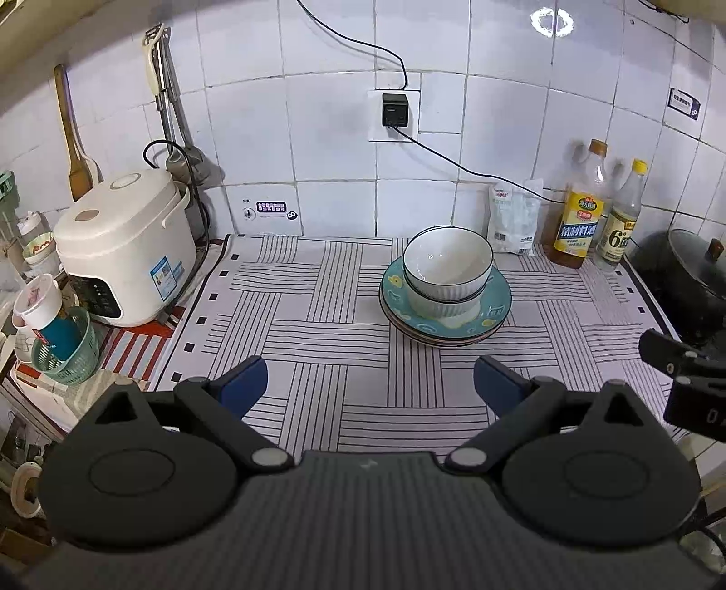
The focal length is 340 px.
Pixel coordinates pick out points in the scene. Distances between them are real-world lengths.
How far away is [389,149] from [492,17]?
1.039ft

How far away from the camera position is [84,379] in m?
0.41

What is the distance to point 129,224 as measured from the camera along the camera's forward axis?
0.42m

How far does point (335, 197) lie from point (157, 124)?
1.304 feet

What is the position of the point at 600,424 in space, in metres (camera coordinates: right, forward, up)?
(0.059, 0.065, -0.036)

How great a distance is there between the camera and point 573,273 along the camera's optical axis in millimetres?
614

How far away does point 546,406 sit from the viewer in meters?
0.08

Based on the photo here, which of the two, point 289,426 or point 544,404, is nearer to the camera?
point 544,404

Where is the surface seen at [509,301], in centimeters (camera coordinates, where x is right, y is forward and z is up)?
(21.5, 48.8, -3.2)

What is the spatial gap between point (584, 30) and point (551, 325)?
550mm

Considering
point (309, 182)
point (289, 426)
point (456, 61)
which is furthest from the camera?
point (309, 182)

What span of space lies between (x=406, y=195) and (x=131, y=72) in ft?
2.03

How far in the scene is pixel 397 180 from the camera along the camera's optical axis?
617 millimetres

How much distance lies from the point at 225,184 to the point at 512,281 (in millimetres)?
593

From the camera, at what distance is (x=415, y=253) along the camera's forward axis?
476mm

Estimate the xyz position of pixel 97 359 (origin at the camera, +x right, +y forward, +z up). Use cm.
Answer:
(-47.8, 44.7, -14.0)

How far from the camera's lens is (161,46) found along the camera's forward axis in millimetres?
422

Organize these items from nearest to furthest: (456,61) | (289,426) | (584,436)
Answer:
(584,436), (289,426), (456,61)

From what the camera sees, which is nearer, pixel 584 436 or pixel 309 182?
pixel 584 436

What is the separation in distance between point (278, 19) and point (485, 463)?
62.9 cm

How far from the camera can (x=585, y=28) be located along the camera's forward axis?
0.39 meters

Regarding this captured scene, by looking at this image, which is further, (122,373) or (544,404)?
(122,373)

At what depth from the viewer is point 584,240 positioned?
578mm
